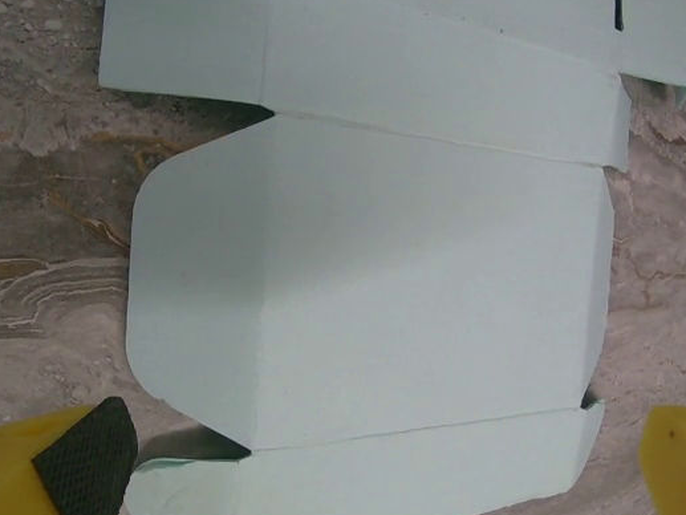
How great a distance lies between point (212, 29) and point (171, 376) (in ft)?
0.344

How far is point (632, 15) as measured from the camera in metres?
0.215

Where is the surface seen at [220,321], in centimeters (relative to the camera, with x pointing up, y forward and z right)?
(-1.9, 16.1, -3.7)

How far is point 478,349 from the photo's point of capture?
197 millimetres

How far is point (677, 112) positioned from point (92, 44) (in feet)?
0.911

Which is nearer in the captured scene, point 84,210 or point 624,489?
point 84,210

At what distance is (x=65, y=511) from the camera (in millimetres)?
80

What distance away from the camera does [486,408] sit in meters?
0.201

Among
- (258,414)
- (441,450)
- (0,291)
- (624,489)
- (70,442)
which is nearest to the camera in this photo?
(70,442)

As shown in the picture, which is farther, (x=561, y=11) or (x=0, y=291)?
(x=561, y=11)

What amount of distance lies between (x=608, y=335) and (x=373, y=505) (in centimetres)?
14.1

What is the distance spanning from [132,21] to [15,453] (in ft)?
0.408

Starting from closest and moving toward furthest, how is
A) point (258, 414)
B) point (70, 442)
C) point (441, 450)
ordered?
point (70, 442) → point (258, 414) → point (441, 450)

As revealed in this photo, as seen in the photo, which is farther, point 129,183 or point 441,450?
point 441,450

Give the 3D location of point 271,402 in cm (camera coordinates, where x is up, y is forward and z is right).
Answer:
(-4.5, 16.7, -2.2)

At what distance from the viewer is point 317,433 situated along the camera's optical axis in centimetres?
17.3

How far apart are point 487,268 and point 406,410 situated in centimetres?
6.0

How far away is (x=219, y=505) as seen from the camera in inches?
6.50

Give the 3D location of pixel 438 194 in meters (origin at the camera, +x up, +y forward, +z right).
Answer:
(0.023, 0.184, 0.034)

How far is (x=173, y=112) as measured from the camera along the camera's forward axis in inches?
6.36

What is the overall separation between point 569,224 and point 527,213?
0.024 m

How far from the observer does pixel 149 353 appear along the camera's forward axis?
15.9cm

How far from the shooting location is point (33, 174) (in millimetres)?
147
